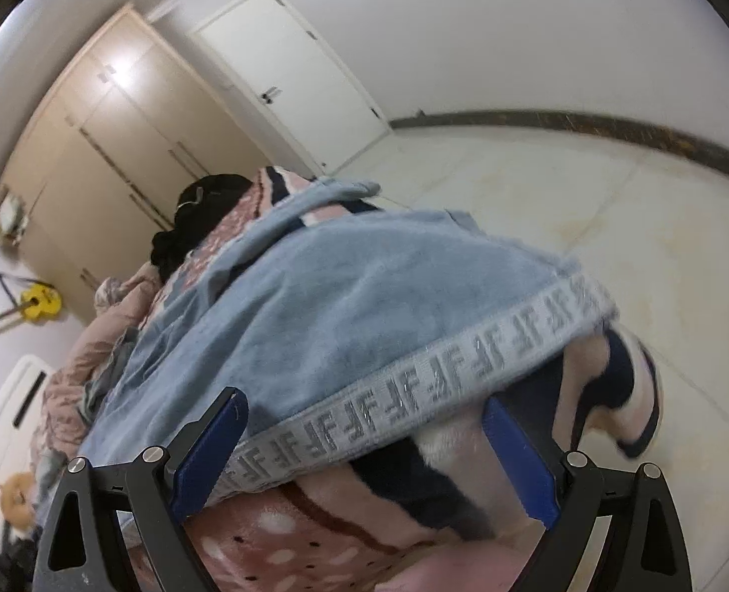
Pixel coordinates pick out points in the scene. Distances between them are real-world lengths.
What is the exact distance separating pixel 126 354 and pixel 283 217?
67.1 centimetres

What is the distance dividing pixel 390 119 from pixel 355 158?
20.15 inches

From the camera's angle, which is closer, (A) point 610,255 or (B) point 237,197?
(A) point 610,255

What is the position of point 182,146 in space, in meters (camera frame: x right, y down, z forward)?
(-1.251, -1.048, 1.679)

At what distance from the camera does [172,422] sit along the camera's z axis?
0.476ft

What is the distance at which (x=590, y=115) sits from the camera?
0.84 metres

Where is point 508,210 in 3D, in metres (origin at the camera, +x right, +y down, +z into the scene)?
(0.494, -0.298, 0.947)

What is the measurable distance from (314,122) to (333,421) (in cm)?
286.0

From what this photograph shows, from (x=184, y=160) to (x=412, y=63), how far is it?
5.465 feet

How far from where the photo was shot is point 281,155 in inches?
97.06

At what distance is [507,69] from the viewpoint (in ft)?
3.43

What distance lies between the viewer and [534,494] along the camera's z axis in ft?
0.20

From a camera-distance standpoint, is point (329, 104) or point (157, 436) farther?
point (329, 104)

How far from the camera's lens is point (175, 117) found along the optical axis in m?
1.56

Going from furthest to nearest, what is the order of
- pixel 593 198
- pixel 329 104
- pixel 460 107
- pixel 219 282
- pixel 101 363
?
pixel 329 104, pixel 460 107, pixel 101 363, pixel 593 198, pixel 219 282

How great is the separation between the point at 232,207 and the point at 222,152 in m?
1.19

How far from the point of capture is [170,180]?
1.75m

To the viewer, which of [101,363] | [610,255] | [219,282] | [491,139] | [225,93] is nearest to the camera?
[219,282]

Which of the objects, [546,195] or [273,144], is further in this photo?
[273,144]

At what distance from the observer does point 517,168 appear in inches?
42.26

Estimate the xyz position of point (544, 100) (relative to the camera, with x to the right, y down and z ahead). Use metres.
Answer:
(0.823, -0.906, 1.018)

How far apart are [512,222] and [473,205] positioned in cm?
22.5

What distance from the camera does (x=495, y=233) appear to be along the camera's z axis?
0.92 m
